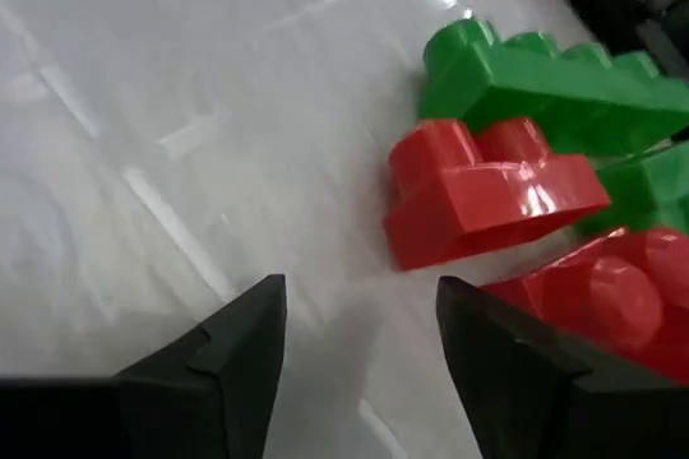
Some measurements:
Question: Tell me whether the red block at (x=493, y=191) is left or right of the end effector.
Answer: right

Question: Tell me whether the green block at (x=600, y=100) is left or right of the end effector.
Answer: right

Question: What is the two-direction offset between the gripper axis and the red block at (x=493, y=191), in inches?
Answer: right: 1.4 inches, then up: 1.0 inches

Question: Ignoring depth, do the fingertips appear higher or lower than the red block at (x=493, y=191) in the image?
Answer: lower

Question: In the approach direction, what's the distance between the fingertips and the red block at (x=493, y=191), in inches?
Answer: approx. 0.6 inches

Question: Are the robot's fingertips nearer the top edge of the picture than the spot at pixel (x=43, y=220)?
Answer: nope

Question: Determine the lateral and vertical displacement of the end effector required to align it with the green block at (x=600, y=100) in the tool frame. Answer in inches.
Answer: right: 3.6 inches, then up: 1.9 inches

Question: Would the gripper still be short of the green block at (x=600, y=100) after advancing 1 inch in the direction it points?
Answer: yep

